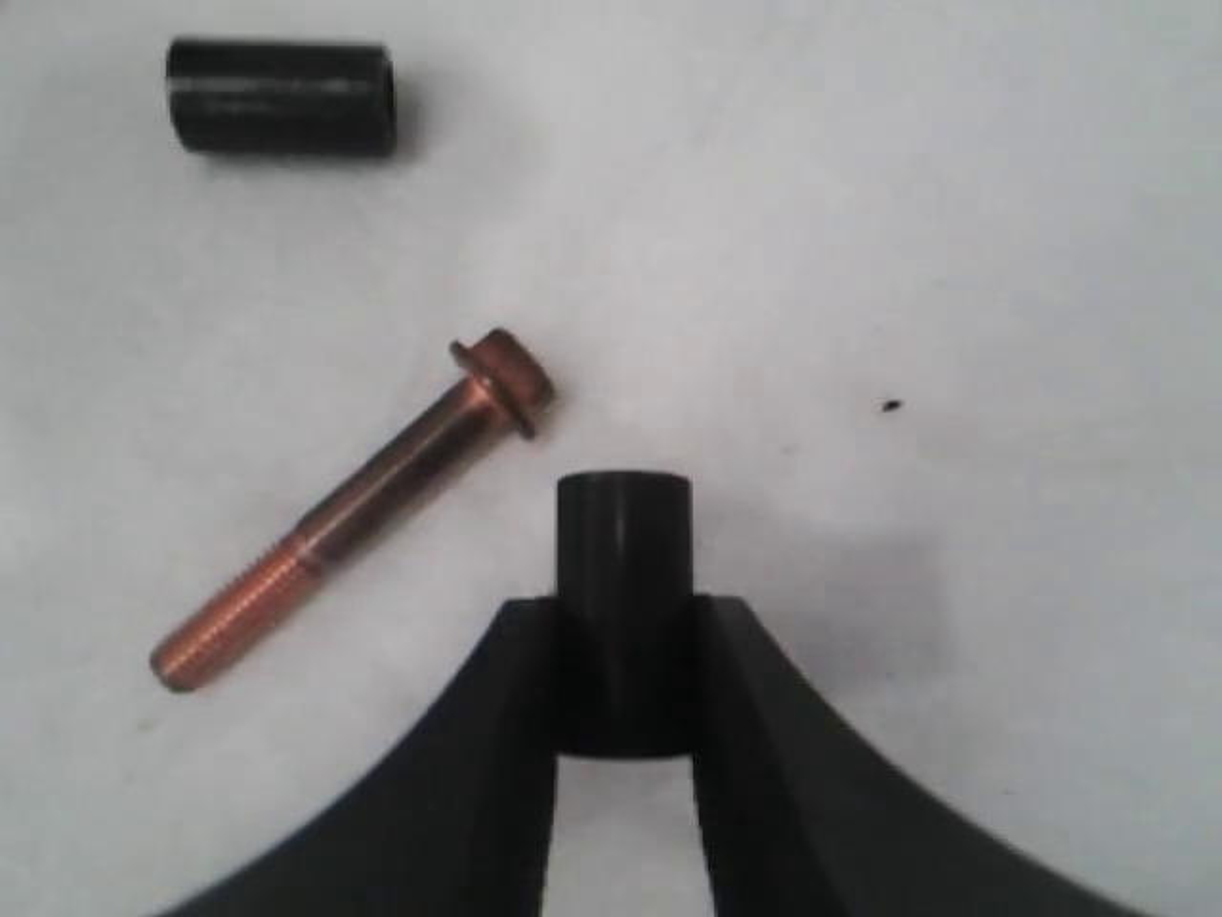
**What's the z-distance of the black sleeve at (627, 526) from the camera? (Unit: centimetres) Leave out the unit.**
12

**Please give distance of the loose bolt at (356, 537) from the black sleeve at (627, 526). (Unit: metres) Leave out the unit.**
0.05

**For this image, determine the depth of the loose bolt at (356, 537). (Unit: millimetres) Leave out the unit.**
143

